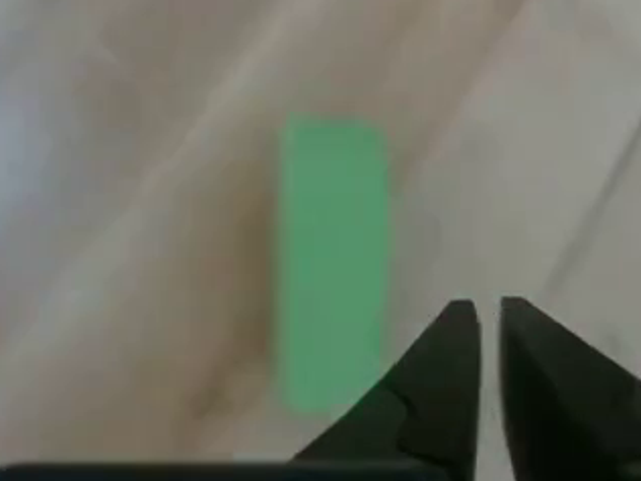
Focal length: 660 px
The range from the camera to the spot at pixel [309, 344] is 13.7 cm.
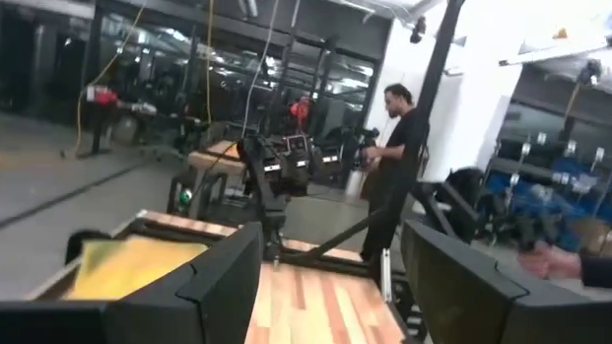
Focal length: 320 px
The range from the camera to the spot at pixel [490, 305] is 6.3 cm.
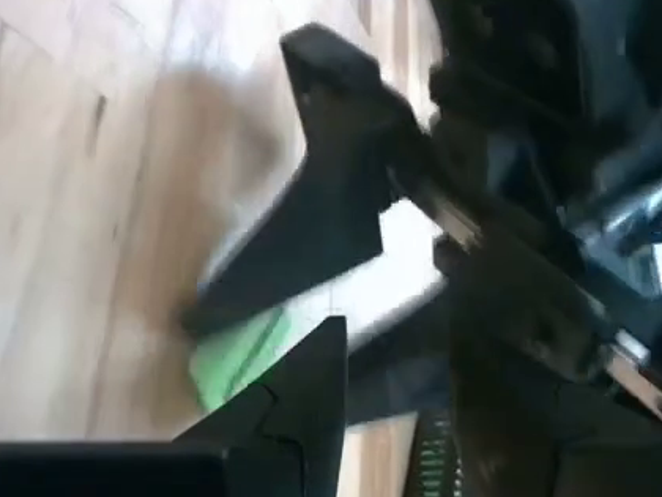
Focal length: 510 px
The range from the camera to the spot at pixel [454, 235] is 13.8 cm.
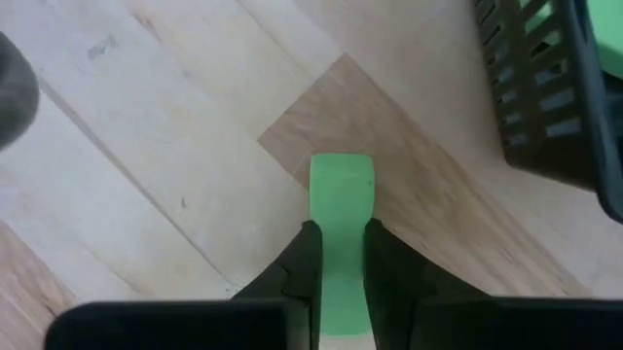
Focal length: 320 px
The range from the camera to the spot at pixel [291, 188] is 11.0 cm.
